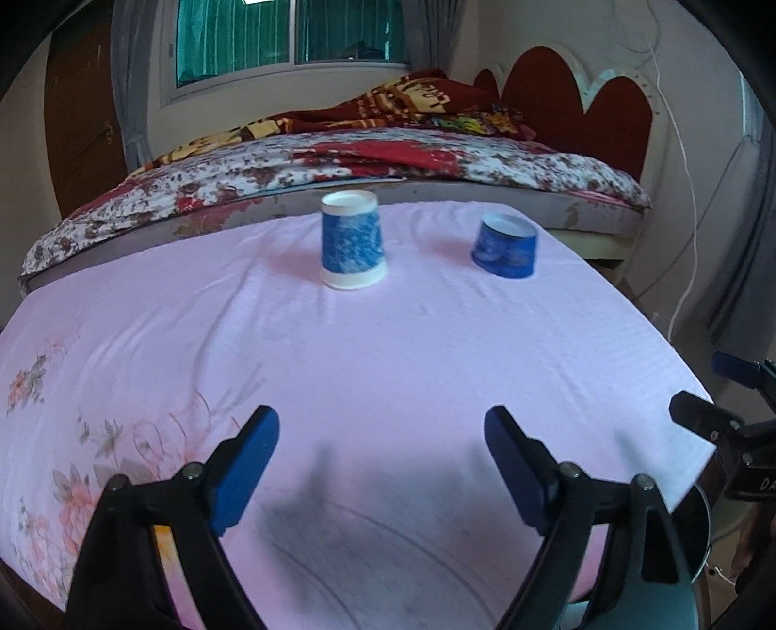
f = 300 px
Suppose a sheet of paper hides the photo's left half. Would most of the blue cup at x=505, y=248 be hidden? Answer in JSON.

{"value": "no"}

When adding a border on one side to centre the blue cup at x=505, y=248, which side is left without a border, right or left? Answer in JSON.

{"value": "left"}

